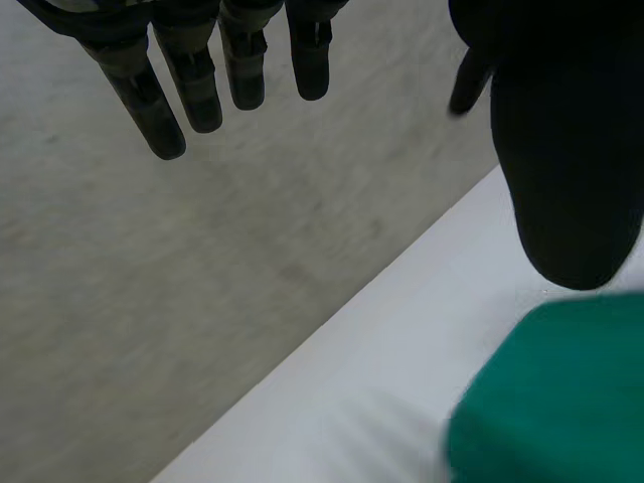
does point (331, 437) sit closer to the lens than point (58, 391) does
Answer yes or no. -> yes
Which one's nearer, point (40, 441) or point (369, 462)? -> point (369, 462)
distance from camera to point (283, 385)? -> ~23in
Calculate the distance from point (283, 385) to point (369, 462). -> ~11in
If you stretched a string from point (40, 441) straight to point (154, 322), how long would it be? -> ~9in
